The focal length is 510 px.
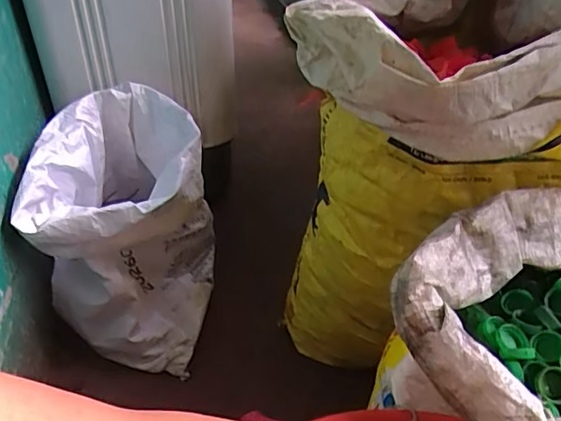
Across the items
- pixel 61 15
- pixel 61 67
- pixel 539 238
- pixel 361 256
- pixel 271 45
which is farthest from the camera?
pixel 271 45

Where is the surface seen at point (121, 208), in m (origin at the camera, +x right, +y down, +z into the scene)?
(-0.231, -0.003, 0.751)

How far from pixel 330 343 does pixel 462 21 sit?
517 mm

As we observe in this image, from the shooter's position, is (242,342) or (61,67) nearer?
(61,67)

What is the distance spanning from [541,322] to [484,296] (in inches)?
2.20

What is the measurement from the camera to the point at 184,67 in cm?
87.9

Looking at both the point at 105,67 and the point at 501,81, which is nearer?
the point at 501,81

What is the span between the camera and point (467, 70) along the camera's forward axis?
399 millimetres

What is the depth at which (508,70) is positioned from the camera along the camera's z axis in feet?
1.279

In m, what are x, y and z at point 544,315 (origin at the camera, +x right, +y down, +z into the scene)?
(0.258, 0.102, 0.496)

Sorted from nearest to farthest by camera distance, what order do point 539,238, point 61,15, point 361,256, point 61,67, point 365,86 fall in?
point 365,86, point 539,238, point 361,256, point 61,15, point 61,67

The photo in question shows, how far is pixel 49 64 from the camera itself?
0.848 m

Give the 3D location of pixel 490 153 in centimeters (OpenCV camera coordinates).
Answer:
(17.9, -4.8, 43.4)

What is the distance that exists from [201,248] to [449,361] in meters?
0.703

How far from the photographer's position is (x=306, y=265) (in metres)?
0.821

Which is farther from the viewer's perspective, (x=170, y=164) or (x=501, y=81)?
(x=170, y=164)

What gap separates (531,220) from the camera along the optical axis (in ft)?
1.638

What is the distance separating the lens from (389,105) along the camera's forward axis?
17.24 inches

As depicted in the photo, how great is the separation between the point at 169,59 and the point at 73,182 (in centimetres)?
26.5

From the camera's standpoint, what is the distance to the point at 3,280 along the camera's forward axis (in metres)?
0.698

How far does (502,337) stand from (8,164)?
27.08 inches

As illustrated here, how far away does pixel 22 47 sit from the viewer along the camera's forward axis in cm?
80.3

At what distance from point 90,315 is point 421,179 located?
0.585m
